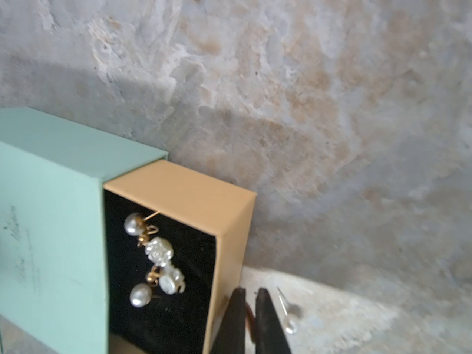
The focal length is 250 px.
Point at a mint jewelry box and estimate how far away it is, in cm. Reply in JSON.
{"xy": [47, 179], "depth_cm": 8.9}
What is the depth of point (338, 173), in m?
0.09
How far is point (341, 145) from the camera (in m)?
0.09
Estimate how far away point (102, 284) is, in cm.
9.3
